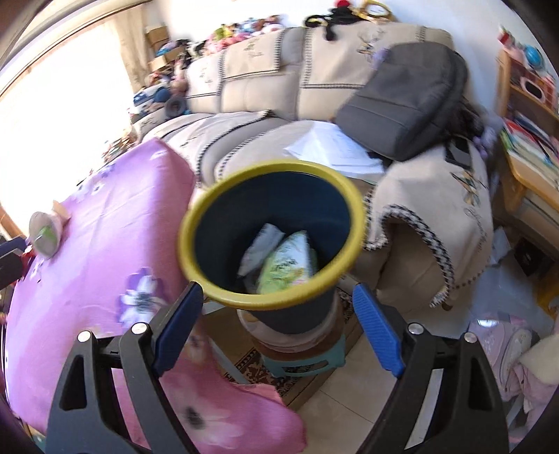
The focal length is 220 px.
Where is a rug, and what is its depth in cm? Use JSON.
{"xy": [251, 363], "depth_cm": 71.5}
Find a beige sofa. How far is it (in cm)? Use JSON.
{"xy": [258, 87], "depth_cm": 112.8}
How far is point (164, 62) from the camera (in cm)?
159.5
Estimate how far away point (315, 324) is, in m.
0.380
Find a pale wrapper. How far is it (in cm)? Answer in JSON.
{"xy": [262, 240], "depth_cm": 38.6}
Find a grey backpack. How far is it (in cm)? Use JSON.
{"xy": [405, 101], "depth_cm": 39.6}
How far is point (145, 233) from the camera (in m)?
0.211
